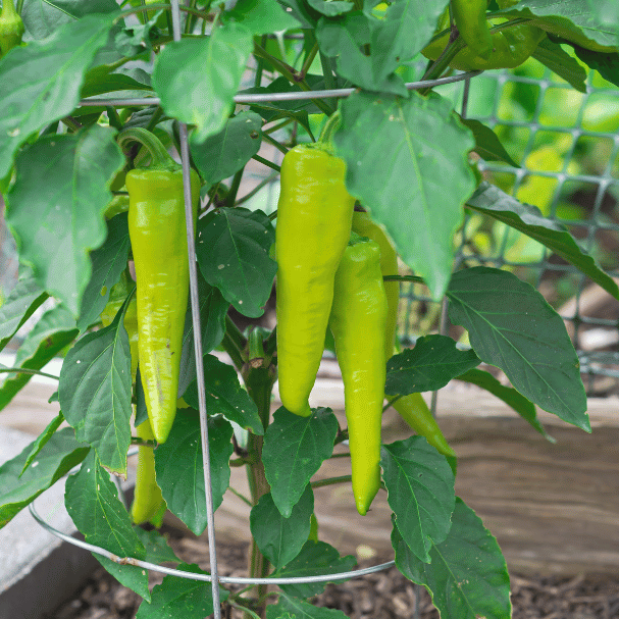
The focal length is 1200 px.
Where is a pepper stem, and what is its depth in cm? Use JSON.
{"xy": [149, 146], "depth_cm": 58.3}
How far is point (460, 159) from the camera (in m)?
0.53
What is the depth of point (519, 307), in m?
0.68
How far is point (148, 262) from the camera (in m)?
0.59
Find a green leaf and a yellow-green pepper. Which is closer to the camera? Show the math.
Green leaf: pixel (409, 174), depth: about 52.7 cm
Yellow-green pepper: pixel (159, 275), depth: about 59.6 cm
Comparison: 52.7 < 59.6
Closer: green leaf
